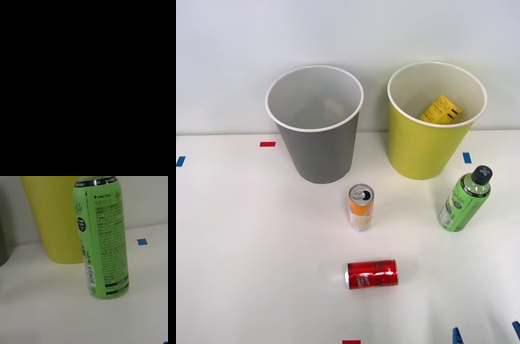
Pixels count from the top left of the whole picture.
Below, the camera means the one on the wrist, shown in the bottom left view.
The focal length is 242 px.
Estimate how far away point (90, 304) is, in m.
0.36
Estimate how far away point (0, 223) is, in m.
0.56
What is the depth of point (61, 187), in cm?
41.8
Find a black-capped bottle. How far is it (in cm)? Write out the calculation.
Position in the image: (101, 232)
Edge pixels: (78, 224), (123, 217)
Size in the image = sqrt((123 - 78)^2 + (224 - 217)^2) = 46 px
True size ≈ 5.9 cm
Depth = focal length * true size / size in the image = 242 * 5.9 / 46 = 31.0 cm
